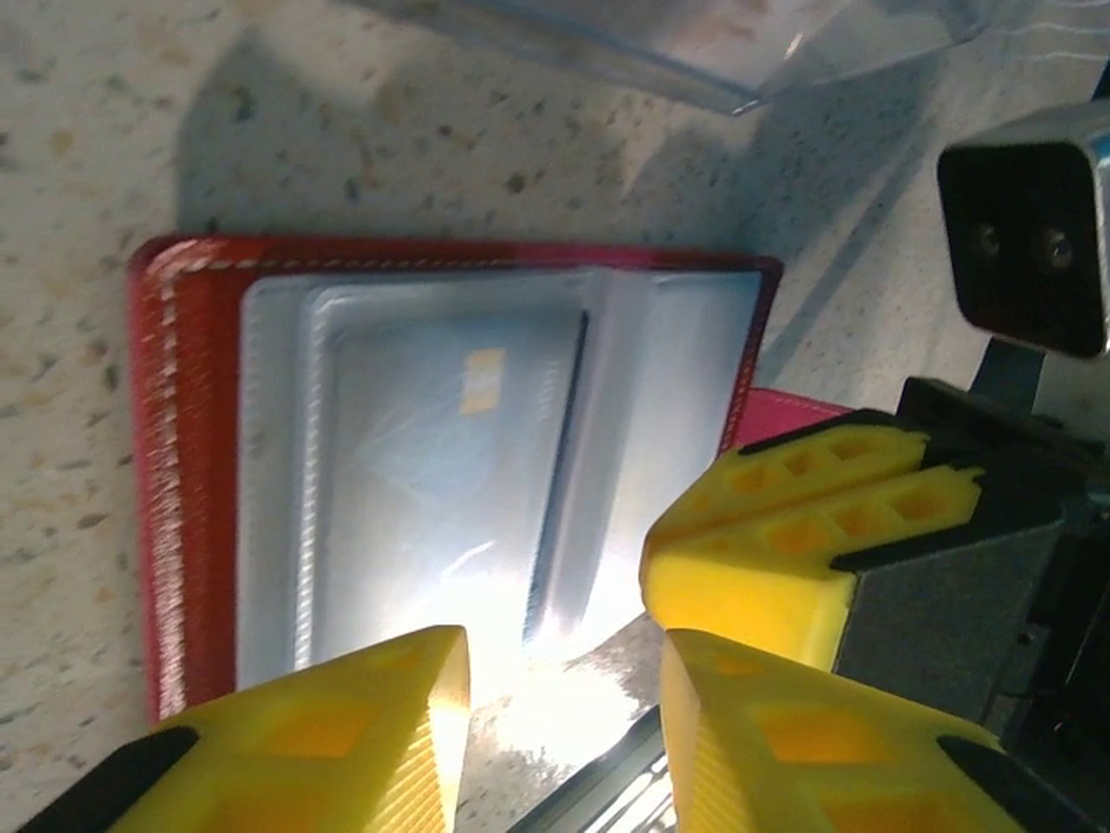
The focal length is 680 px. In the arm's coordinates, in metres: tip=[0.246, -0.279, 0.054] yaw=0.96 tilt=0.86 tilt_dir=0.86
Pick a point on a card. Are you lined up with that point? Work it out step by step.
Card: at (443, 469)
Spot straight below the gripper: (413, 552)
Error right in the picture ≈ 0.008 m
Error up in the picture ≈ 0.013 m
Picture right, in the arm's axes = (cos(yaw), sin(yaw)) = (cos(0.96), sin(0.96)) = (0.574, 0.819)
Picture up, in the arm's axes = (-sin(yaw), cos(yaw)) = (-0.819, 0.574)
Move = error right × picture right + error up × picture up = 0.008 × (0.574, 0.819) + 0.013 × (-0.819, 0.574) = (-0.006, 0.014) m
Target = tip + move = (0.246, -0.279) + (-0.006, 0.014) = (0.240, -0.265) m
Length of the move = √((-0.006)² + 0.014²) = 0.015 m
Lined up (within 0.02 m)? 0.015 < 0.02, so yes
